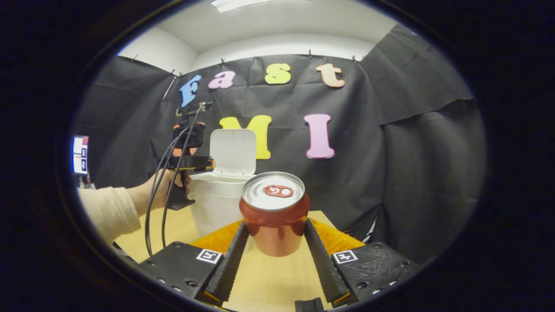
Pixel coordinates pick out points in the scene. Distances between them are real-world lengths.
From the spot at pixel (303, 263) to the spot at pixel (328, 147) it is 670mm.
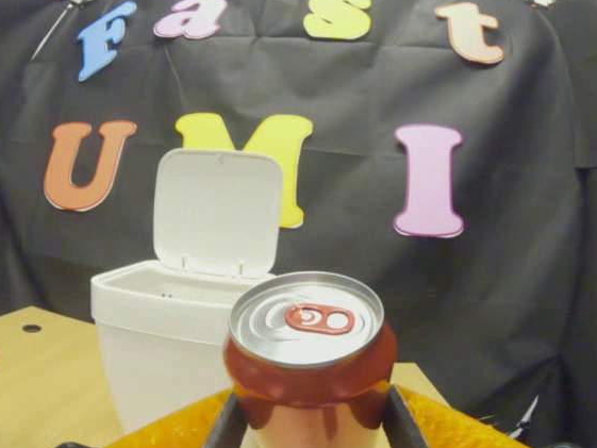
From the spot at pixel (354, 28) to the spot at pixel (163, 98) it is 579mm.
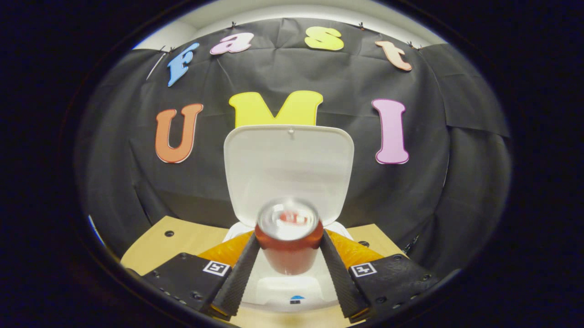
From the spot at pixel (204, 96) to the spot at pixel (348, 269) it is 717mm.
